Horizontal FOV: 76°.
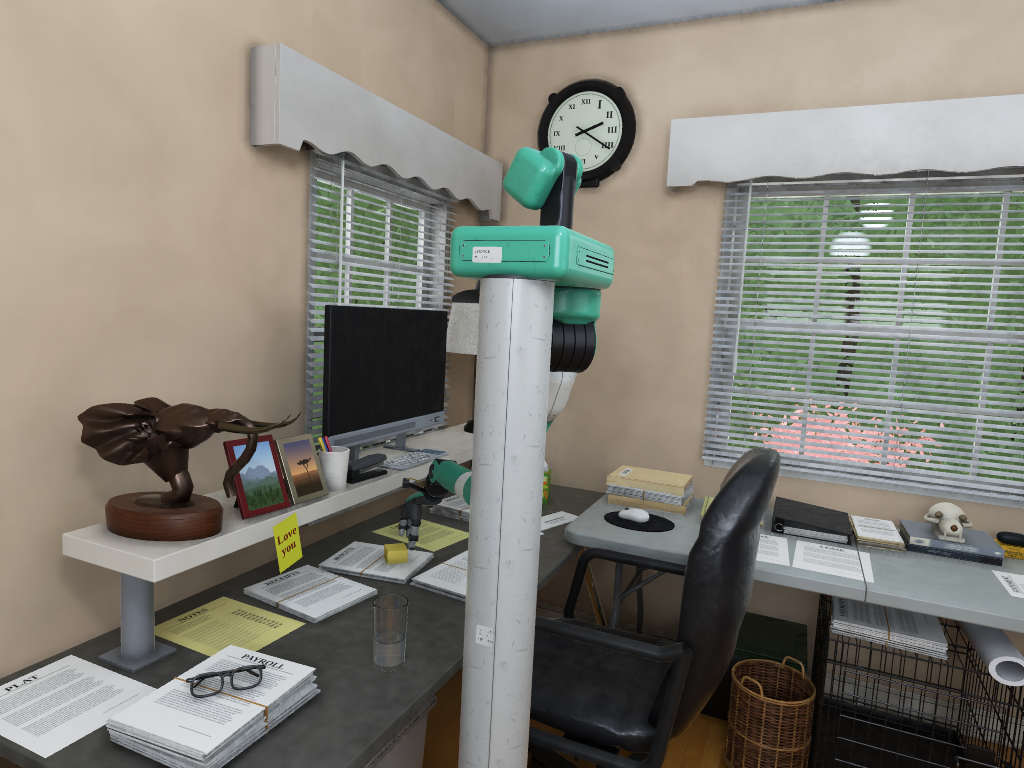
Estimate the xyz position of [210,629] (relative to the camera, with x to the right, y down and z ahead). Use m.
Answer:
(-0.698, 0.568, 1.513)

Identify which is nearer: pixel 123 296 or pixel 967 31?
pixel 123 296

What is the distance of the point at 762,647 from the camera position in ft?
7.805

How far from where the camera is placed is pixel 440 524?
2.340 metres

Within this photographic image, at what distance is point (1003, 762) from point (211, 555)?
2115 mm

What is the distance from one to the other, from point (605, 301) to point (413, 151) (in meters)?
1.040

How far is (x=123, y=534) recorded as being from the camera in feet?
4.318

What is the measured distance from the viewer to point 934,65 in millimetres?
2316

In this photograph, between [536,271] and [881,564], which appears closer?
[536,271]

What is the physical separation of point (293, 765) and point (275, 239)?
1.389m

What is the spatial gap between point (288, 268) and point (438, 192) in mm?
872

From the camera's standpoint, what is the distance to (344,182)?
2293 mm

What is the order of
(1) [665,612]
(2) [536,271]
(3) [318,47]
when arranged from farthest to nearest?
(1) [665,612]
(3) [318,47]
(2) [536,271]

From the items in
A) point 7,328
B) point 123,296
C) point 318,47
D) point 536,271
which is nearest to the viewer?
point 536,271

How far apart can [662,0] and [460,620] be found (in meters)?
2.329

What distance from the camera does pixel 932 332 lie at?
2.417 metres

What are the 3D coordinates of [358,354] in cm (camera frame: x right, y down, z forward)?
(-44.8, -8.6, 190.7)

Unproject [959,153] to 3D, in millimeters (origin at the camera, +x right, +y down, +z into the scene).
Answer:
(1517, -781, 2215)

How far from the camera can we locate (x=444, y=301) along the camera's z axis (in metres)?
2.843

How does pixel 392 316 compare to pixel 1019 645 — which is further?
pixel 1019 645

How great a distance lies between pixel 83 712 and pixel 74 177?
3.495 ft

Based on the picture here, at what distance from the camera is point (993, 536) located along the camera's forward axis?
2.351 metres

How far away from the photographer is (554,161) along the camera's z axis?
3.735 feet
